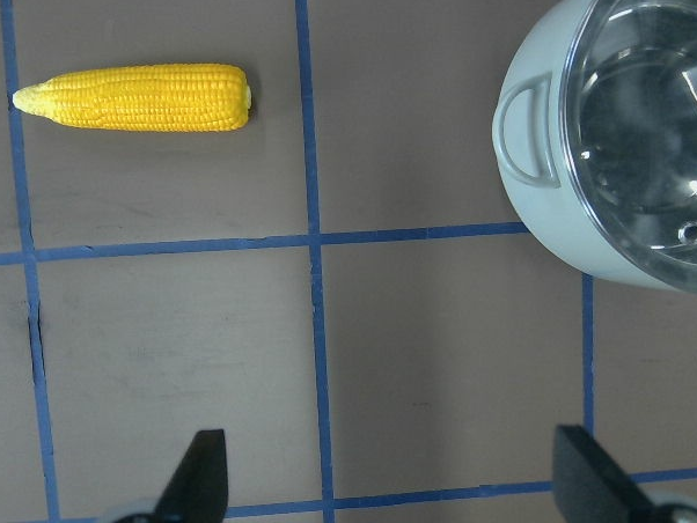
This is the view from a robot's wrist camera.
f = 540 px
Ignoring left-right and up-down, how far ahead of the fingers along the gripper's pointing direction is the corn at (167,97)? About 26.0 cm
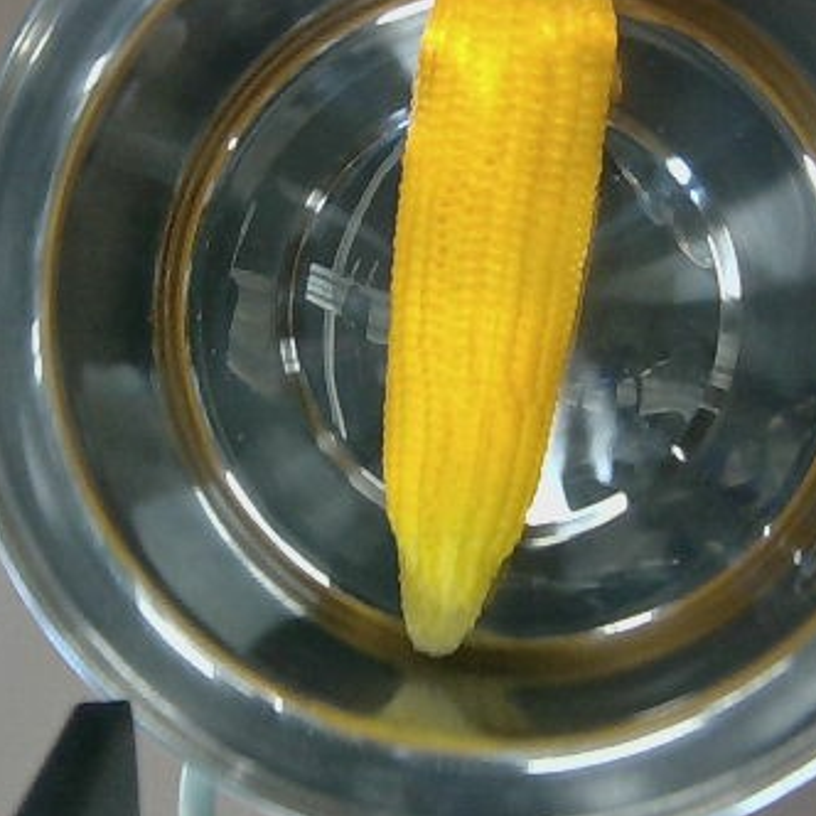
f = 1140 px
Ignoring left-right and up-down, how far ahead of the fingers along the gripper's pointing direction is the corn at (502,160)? About 10.8 cm
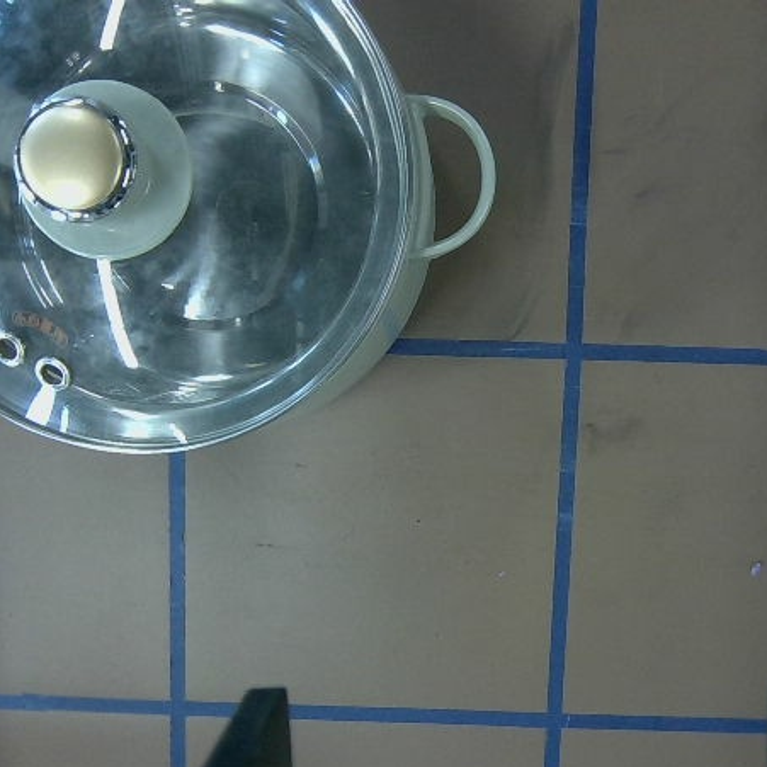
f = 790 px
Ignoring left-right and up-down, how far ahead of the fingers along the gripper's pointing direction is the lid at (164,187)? About 15.4 cm
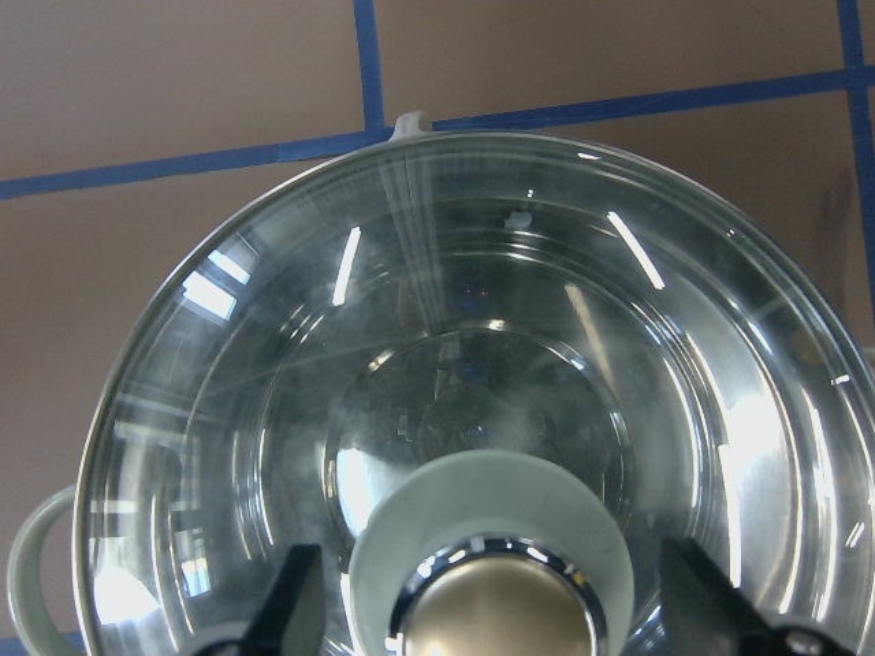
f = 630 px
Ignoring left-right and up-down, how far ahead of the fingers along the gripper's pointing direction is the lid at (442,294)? About 10.4 cm
